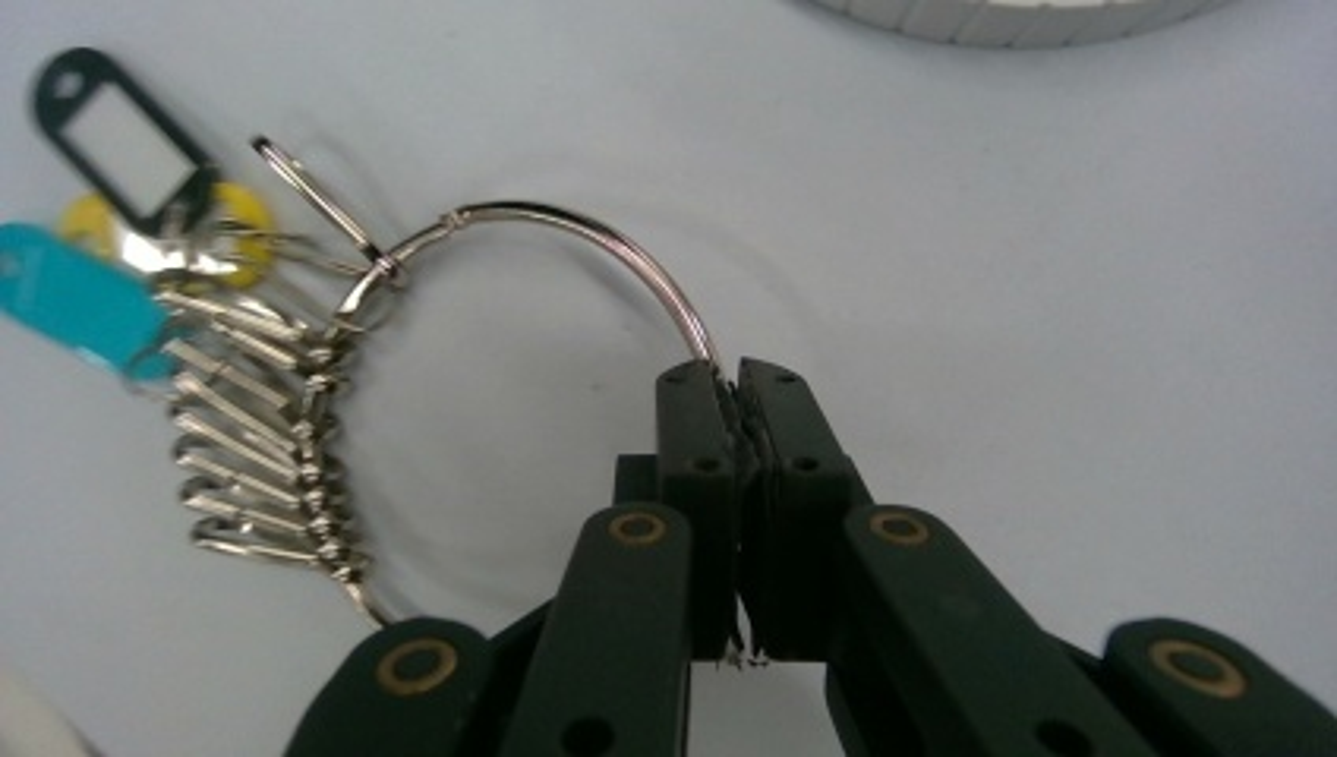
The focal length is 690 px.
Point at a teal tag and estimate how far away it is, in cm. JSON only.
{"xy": [80, 298], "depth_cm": 14.0}
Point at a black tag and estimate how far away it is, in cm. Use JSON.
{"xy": [121, 134], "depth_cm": 13.8}
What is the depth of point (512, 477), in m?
0.141
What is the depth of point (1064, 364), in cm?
13.0
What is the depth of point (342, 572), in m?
0.144
